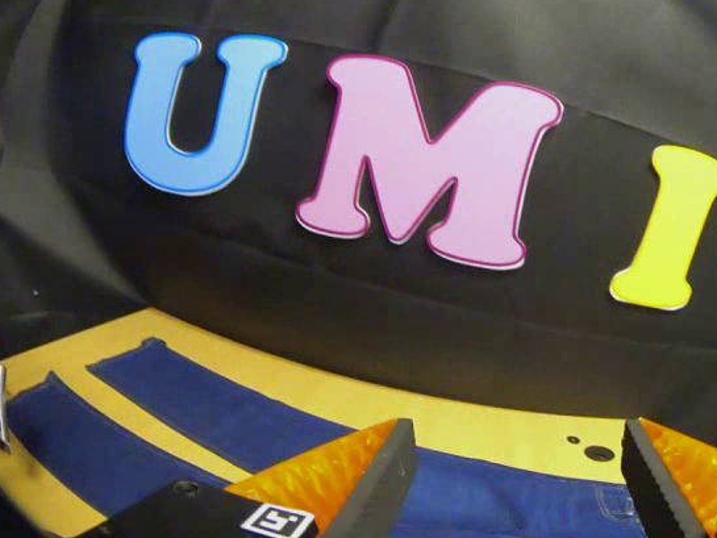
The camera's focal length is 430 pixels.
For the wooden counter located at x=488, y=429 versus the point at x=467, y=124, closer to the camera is the point at x=467, y=124.
